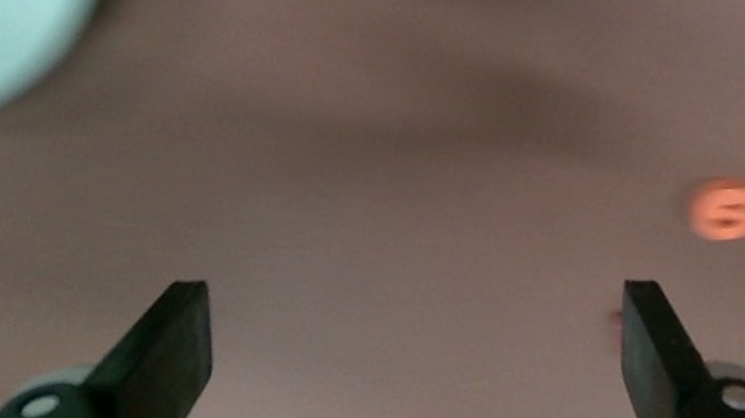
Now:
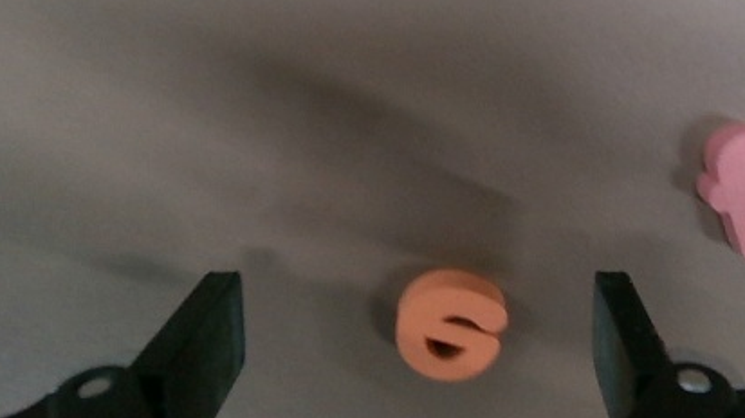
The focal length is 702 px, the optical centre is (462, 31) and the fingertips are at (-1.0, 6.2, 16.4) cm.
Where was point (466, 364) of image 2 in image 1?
[738, 231]
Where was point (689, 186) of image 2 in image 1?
out of view
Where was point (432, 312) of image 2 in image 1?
[717, 202]
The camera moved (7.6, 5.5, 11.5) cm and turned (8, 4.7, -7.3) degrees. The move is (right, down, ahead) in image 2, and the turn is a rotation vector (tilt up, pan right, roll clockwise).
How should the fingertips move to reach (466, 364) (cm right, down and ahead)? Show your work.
In image 1: (738, 231)
Lens distortion: small
Without the rotation = (738, 231) rotated by (-8, -4.7, 7.3) degrees = (652, 366)
Shift in x = 652 - 466 = 186 px
Pixels from centre = 652 - 462 = 190 px
Depth = (focal length * move right - pixels from centre * move ahead) / shift = (702 * 7.6 - 190 * 11.5) / 186 = (5335.2 - 2185) / 186 = 3150.2 / 186 = 16.9 cm
Right of the camera = (x - centre x) * depth / focal length = (466 - 462) * 16.9 / 702 = 0.1 cm
Down from the camera = (y - centre y) * depth / focal length = (364 - 31) * 16.9 / 702 = 8.0 cm
Offset = (right, down, depth) - fingertips = (0.1, 8.0, 16.9) - (-1.0, 6.2, 16.4) = (1.1, 1.8, 0.5) cm
Is that point where the fingertips would close? no
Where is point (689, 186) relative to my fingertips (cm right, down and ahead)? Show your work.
In image 1: out of view, so can't triangulate
Estimated depth ≈ 16.7 cm
Right of the camera = (x - centre x) * depth / focal length = (689 - 462) * 16.7 / 702 = 5.4 cm
Down from the camera = (y - centre y) * depth / focal length = (186 - 31) * 16.7 / 702 = 3.7 cm
Offset = (right, down, depth) - fingertips = (5.4, 3.7, 16.7) - (-1.0, 6.2, 16.4) = (6.4, -2.5, 0.3) cm
Is that point where the fingertips would close? no
